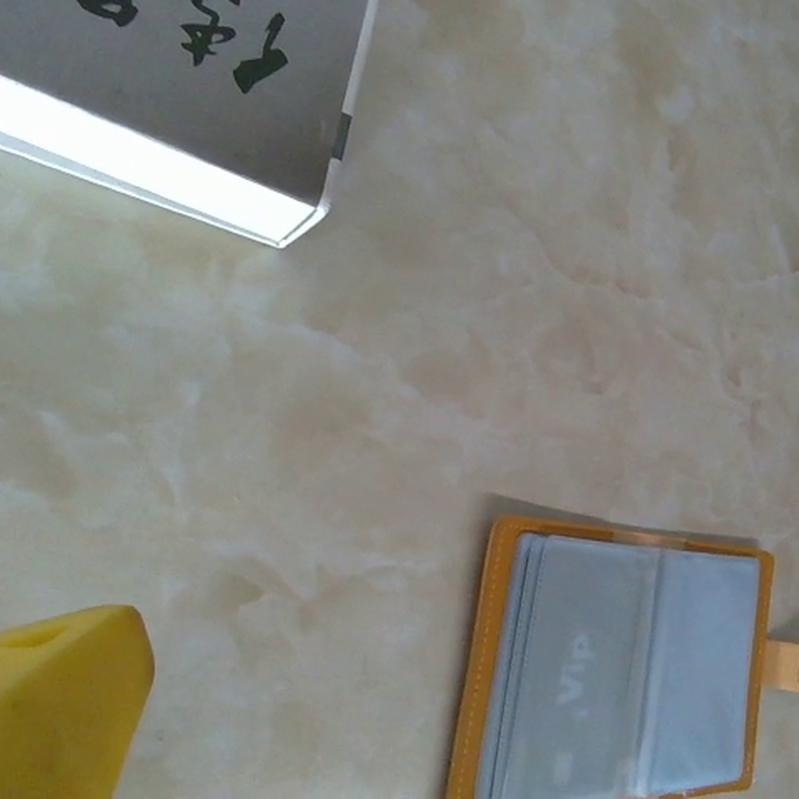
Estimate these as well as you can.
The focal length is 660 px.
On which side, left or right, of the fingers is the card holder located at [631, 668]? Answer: Right.
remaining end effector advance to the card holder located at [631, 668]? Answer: ~10.9 centimeters.
